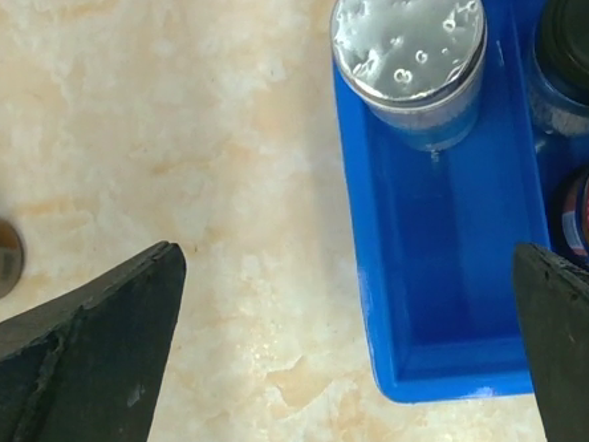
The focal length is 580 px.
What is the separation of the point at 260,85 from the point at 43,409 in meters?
0.318

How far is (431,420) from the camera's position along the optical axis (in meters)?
0.348

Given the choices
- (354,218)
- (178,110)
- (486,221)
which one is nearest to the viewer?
(354,218)

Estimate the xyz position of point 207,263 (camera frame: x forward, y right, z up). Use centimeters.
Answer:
(39.0, -5.7, -2.8)

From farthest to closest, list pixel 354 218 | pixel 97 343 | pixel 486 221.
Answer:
pixel 486 221 → pixel 354 218 → pixel 97 343

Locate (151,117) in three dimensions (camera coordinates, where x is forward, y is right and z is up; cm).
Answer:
(40.2, -9.8, 7.2)

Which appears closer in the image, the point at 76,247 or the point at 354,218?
the point at 354,218

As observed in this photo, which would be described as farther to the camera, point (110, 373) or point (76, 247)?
point (76, 247)

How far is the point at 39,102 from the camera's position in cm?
42.8

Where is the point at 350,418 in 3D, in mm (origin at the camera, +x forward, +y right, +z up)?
(362, 36, -122)

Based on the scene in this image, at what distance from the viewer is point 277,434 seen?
375 millimetres

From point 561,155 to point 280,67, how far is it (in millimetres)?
187

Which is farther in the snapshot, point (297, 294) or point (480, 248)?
point (297, 294)

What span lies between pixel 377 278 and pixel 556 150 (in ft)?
0.472

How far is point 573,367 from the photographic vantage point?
0.350ft

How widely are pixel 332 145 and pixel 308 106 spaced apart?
0.099ft

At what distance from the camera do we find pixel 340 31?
0.210 meters

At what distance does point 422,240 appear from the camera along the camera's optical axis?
0.347 metres

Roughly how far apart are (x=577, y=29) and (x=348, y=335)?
222 mm

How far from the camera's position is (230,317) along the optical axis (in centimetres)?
38.5

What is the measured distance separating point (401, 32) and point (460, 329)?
7.91 inches

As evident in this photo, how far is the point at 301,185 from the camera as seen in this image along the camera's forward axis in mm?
373

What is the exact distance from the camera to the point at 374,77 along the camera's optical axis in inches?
8.11
